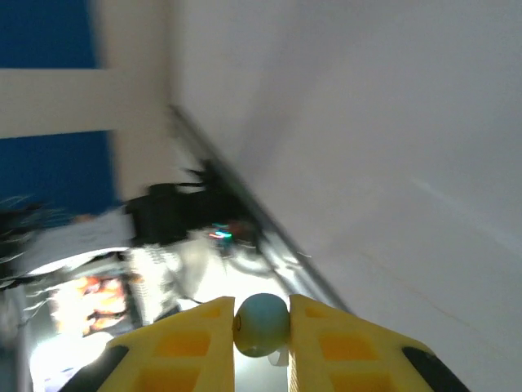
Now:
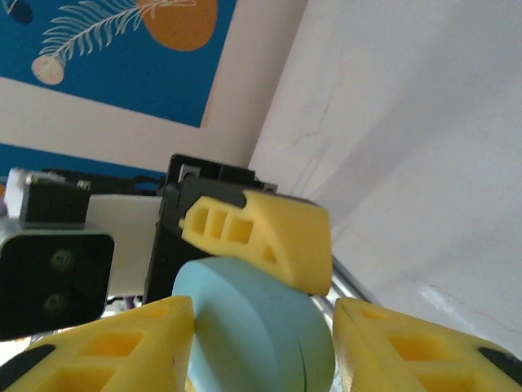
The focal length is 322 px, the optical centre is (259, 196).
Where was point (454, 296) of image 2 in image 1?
[388, 270]
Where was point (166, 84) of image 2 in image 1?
[34, 21]
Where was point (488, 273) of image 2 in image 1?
[423, 244]
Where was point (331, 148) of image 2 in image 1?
[244, 72]
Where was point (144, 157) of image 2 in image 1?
[51, 120]
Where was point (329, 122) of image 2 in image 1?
[236, 35]
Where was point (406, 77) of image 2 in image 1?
out of view
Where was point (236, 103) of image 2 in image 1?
[140, 24]
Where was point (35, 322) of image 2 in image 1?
moved
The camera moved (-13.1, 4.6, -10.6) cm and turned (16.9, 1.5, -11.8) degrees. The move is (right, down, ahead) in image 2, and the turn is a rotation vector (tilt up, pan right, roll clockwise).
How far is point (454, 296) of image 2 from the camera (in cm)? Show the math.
Same point in image 1: (388, 270)
Lens distortion: small
With the camera's turn undone = (388, 270) rotated by (-16.9, -1.5, 11.8) degrees = (365, 408)
Shift in y = 408 - 296 = 112 px
Pixels from centre = 408 - 196 = 212 px
Depth = (focal length × move down - pixels from centre × move ahead) / shift = (322 × 4.6 - 212 × (-10.6)) / 112 = (1481.2 - (-2247.2)) / 112 = 3728.4 / 112 = 33.3 cm
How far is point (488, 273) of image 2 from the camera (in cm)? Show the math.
Same point in image 1: (423, 244)
Lens distortion: small
With the camera's turn undone = (423, 244) rotated by (-16.9, -1.5, 11.8) degrees = (405, 383)
Shift in y = 383 - 273 = 110 px
Pixels from centre = 383 - 196 = 187 px
Depth = (focal length × move down - pixels from centre × move ahead) / shift = (322 × 4.6 - 187 × (-10.6)) / 110 = (1481.2 - (-1982.2)) / 110 = 3463.4 / 110 = 31.5 cm
